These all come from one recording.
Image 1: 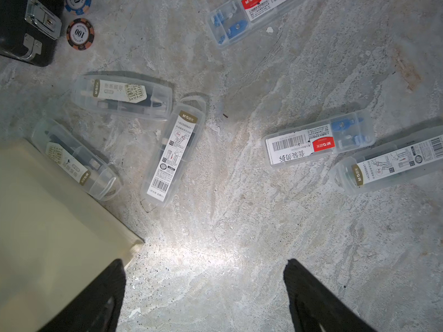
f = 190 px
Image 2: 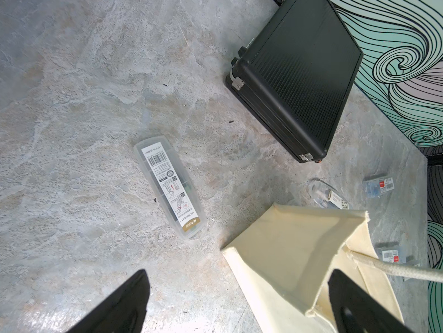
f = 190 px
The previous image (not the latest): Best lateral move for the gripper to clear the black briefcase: right.
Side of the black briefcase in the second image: right.
